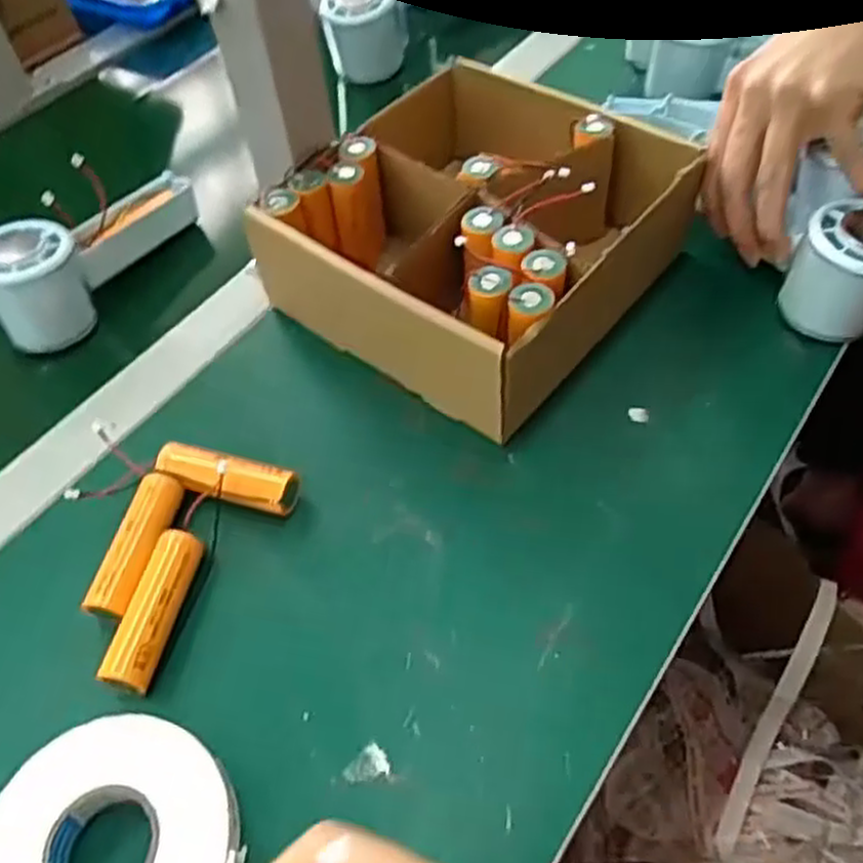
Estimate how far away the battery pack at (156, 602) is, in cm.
36.2
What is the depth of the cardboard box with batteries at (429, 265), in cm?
46.3
